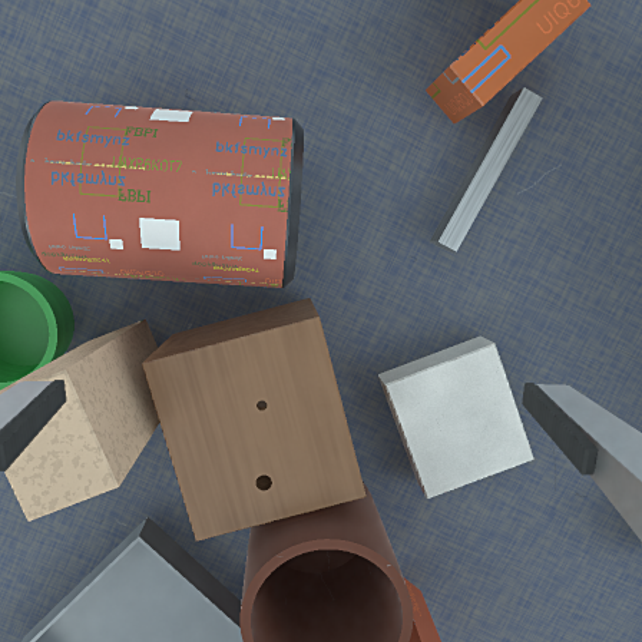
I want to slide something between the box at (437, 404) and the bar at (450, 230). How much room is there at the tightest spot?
4.8cm
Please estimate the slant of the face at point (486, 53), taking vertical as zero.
90 deg
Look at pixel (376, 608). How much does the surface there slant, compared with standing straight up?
1 deg
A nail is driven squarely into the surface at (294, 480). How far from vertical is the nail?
0 deg
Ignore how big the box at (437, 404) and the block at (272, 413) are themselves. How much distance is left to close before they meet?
2.4cm
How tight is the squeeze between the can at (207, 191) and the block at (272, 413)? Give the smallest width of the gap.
1.2cm
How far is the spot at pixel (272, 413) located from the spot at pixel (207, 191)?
9.2cm
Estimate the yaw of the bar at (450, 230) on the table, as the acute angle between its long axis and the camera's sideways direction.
62 deg
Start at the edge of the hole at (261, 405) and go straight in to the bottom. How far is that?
0.4cm
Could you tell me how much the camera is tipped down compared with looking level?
81 deg
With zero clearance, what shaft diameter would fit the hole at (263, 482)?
0.7cm
